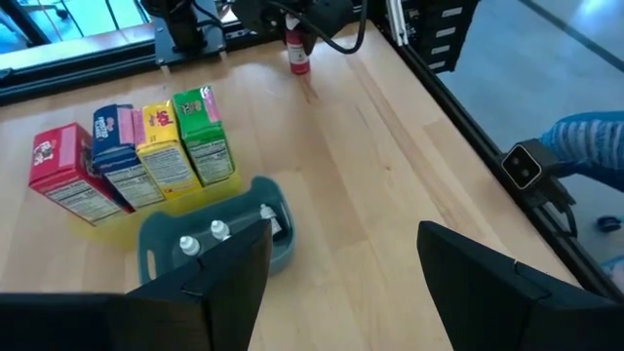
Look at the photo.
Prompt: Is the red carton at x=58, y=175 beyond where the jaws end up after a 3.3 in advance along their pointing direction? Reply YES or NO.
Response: YES

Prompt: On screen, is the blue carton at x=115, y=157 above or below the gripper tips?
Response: above

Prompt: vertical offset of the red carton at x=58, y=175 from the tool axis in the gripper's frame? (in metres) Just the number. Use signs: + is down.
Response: 0.042

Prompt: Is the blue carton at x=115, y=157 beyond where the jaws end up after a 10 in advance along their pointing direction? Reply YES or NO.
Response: NO

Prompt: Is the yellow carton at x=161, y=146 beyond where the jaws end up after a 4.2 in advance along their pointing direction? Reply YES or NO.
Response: YES

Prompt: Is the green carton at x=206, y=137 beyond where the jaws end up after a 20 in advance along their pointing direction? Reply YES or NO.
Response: NO

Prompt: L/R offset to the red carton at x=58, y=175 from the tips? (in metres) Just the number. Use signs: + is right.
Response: -0.249

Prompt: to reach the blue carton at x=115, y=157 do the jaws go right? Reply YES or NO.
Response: NO

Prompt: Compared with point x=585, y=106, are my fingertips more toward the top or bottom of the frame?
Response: bottom

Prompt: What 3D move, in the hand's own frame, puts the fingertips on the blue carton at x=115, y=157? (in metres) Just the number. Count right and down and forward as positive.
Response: (-0.200, 0.027, 0.189)

